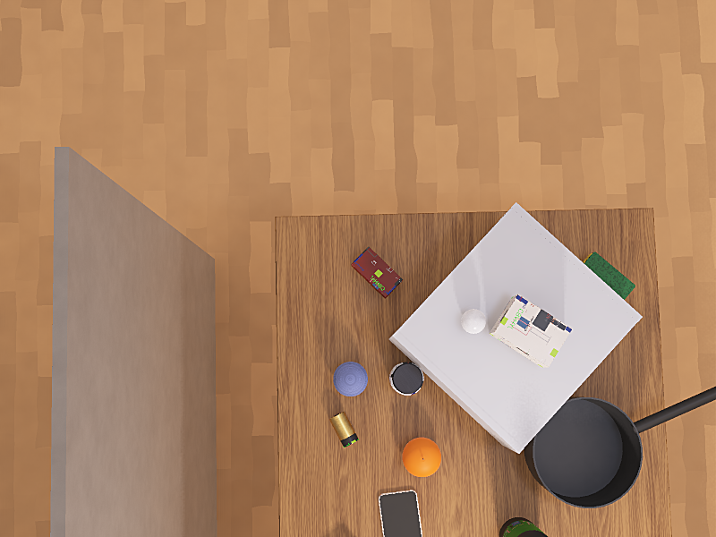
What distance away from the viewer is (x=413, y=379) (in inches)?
69.56

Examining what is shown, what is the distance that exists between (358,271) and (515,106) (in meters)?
1.07

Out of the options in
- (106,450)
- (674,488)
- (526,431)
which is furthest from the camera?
(674,488)

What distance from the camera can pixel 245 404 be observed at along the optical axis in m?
2.62

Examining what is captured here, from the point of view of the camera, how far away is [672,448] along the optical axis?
2.61 metres

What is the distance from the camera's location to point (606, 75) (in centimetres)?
272.3

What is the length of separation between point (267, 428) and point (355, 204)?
668mm

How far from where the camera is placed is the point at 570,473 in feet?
6.03

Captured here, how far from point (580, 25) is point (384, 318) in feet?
4.31

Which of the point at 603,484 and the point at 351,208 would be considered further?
the point at 351,208

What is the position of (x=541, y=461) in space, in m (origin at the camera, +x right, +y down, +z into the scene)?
(0.353, 0.372, 1.841)

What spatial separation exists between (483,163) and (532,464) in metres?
1.14

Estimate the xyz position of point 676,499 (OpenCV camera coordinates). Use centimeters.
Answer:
(86.6, 63.0, 259.7)

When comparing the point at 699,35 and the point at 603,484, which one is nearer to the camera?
the point at 603,484

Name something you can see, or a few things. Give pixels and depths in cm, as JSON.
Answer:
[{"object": "battery", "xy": [344, 429], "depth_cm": 181.9}]

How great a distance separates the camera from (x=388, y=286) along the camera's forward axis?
184.9cm

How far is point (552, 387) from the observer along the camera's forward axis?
5.458 feet

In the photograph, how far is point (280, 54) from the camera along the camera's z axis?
2.73m
